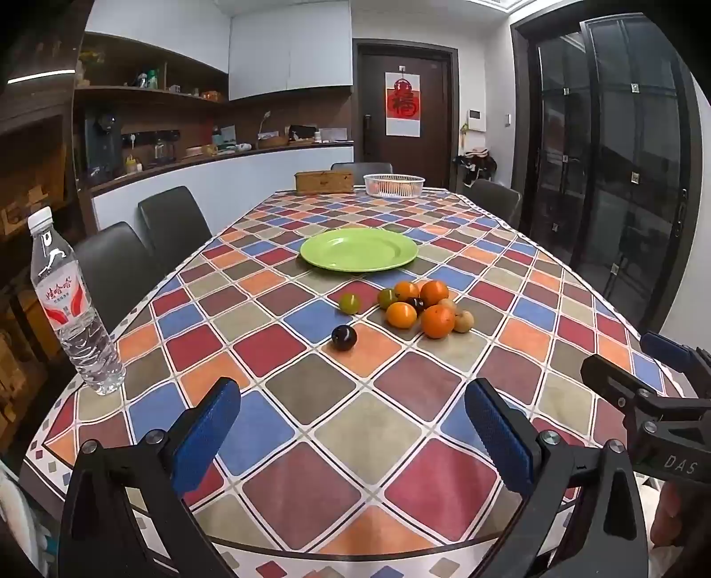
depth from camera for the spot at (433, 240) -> 59.3 centimeters
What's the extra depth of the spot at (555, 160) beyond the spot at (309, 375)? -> 104.1 centimeters
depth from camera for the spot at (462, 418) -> 21.4 centimeters
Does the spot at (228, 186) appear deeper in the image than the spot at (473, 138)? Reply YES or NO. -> NO
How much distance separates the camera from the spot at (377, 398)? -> 23.9 centimeters
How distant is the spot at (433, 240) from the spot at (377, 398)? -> 45.1 centimeters
